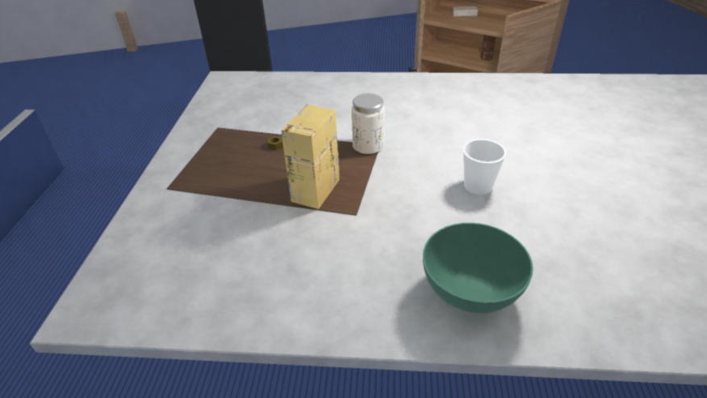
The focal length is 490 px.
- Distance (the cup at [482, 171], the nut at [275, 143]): 47.3 cm.
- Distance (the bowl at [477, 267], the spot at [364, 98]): 44.9 cm.
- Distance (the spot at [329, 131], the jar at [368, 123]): 15.1 cm.
